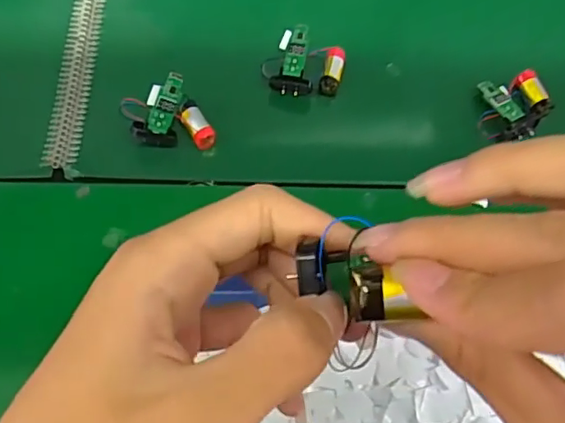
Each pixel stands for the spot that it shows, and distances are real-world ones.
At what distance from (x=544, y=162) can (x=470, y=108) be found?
323 millimetres

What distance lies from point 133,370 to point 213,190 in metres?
0.281

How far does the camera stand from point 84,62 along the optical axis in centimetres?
45.5

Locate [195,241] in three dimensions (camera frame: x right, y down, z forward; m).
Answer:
(-0.025, 0.008, 0.160)

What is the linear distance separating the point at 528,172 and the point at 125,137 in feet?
1.109

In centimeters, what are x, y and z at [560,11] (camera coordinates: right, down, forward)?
(25.0, -17.9, 50.9)

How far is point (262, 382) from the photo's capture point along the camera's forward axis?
131mm

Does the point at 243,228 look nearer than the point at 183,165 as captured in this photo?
Yes

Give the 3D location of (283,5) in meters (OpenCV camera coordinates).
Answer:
(0.001, -0.179, 0.492)

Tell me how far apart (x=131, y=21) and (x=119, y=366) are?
1.295 ft

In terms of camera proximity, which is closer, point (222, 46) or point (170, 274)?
point (170, 274)

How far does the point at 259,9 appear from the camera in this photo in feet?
1.599

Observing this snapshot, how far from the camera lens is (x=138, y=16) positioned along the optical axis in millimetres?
476

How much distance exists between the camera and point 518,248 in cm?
13.2

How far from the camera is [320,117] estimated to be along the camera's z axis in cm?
45.2

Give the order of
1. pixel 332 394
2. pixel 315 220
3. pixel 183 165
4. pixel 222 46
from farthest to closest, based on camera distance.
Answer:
1. pixel 222 46
2. pixel 183 165
3. pixel 332 394
4. pixel 315 220

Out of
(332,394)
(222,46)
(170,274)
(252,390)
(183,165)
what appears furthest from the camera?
(222,46)

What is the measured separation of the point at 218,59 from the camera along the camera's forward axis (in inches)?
18.38

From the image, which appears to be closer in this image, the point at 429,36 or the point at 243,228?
the point at 243,228

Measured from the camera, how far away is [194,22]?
48.0 cm

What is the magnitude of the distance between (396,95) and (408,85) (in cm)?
1.4

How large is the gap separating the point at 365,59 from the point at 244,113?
0.111 metres

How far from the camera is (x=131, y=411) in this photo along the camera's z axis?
0.454 ft
